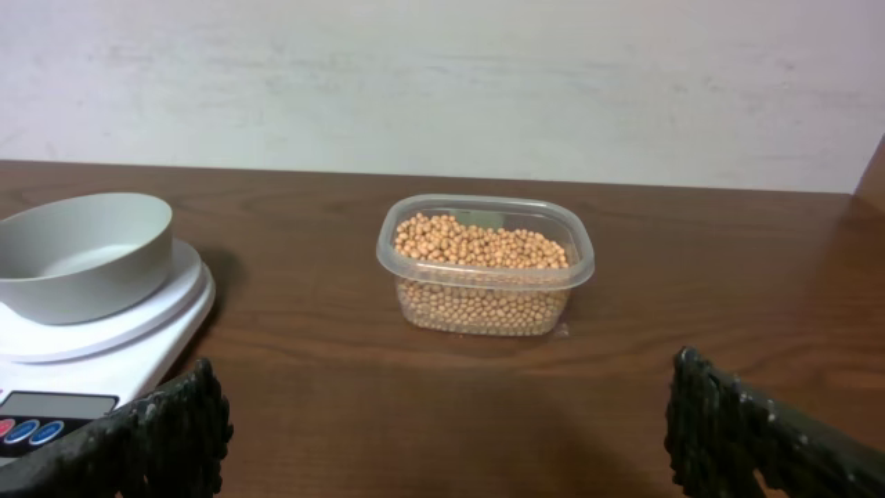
(1) From the tips of the fingers, how far is it to the beans seen at (x=477, y=249)? Give it in cm. Reply in plain English.
Solution: About 26.7 cm.
(2) Can you see if the scale seen at (x=118, y=339) is left of the fingertips? Reply YES or NO.
Solution: YES
(3) How far must the fingertips go to be at the bowl seen at (x=80, y=249)? Give it in cm. Reply in plain English.
Solution: Roughly 38.1 cm.
(4) If we only count the gripper's forward direction, how far is the scale seen at (x=118, y=339) from the fingertips? Give it in cm. Reply in plain English.
Solution: It's 16.7 cm.
